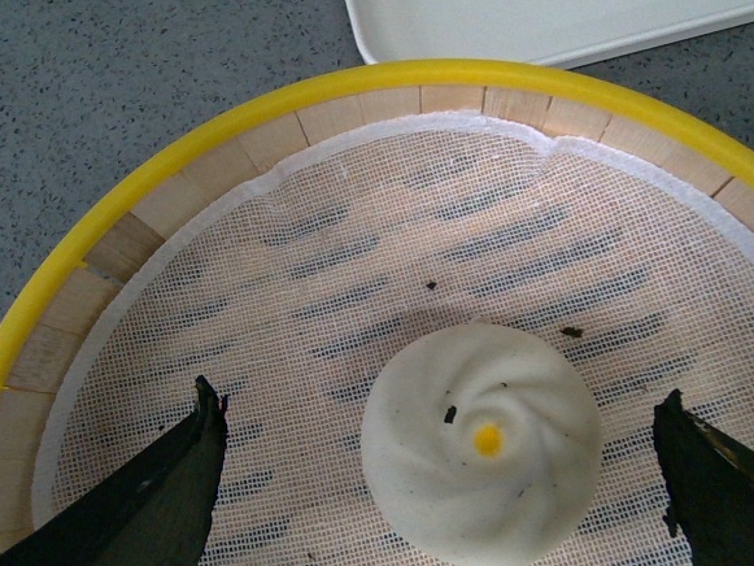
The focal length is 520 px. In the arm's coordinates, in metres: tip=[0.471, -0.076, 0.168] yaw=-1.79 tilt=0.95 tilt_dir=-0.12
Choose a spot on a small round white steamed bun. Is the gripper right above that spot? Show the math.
Small round white steamed bun: pixel (482, 427)
Where the gripper would land: (434, 428)
Error right in the image ≈ 0.010 m
Error up in the image ≈ -0.001 m
Image right, in the arm's axes = (cos(yaw), sin(yaw)) = (cos(-1.79), sin(-1.79)) = (-0.217, -0.976)
Image up, in the arm's axes = (-sin(yaw), cos(yaw)) = (0.976, -0.217)
Move = error right · image right + error up · image up = 0.010 · (-0.217, -0.976) + (-0.001) · (0.976, -0.217) = (-0.003, -0.010) m
New position = tip + move = (0.471, -0.076) + (-0.003, -0.010) = (0.468, -0.086) m
Length of the move = √((-0.003)² + (-0.010)²) = 0.010 m
Lined up (within 0.02 m)? 0.010 < 0.02, so yes
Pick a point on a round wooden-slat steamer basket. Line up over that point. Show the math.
Round wooden-slat steamer basket: pixel (34, 345)
Where the gripper would land: (434, 428)
Error right in the image ≈ -0.099 m
Error up in the image ≈ 0.021 m
Image right, in the arm's axes = (cos(yaw), sin(yaw)) = (cos(-1.79), sin(-1.79)) = (-0.217, -0.976)
Image up, in the arm's axes = (-sin(yaw), cos(yaw)) = (0.976, -0.217)
Move = error right · image right + error up · image up = -0.099 · (-0.217, -0.976) + 0.021 · (0.976, -0.217) = (0.042, 0.092) m
New position = tip + move = (0.471, -0.076) + (0.042, 0.092) = (0.513, 0.016) m
Length of the move = √(0.042² + 0.092²) = 0.101 m
Lined up before moving (within 0.02 m)? 0.101 ≥ 0.02, so no
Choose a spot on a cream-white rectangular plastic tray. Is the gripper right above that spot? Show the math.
Cream-white rectangular plastic tray: pixel (565, 30)
Where the gripper would land: (434, 428)
Error right in the image ≈ 0.056 m
Error up in the image ≈ 0.168 m
Image right, in the arm's axes = (cos(yaw), sin(yaw)) = (cos(-1.79), sin(-1.79)) = (-0.217, -0.976)
Image up, in the arm's axes = (-sin(yaw), cos(yaw)) = (0.976, -0.217)
Move = error right · image right + error up · image up = 0.056 · (-0.217, -0.976) + 0.168 · (0.976, -0.217) = (0.152, -0.091) m
New position = tip + move = (0.471, -0.076) + (0.152, -0.091) = (0.623, -0.167) m
Length of the move = √(0.152² + (-0.091)²) = 0.177 m
Lined up (within 0.02 m)? 0.177 ≥ 0.02, so no
